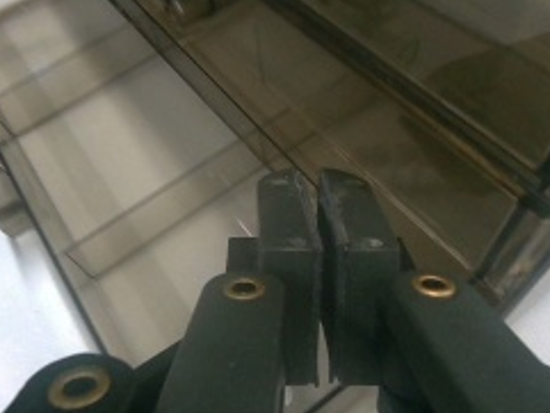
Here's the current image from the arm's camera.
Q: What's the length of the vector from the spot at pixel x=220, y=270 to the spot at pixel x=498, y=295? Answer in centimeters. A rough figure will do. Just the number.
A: 8
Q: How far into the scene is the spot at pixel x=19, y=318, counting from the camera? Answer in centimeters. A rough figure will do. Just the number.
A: 15
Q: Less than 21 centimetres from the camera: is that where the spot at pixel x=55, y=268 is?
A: yes
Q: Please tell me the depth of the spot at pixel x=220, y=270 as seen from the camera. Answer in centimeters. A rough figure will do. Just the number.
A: 15
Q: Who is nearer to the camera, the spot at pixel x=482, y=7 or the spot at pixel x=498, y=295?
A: spot at pixel x=482, y=7
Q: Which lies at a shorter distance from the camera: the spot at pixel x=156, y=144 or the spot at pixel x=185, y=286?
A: spot at pixel x=185, y=286
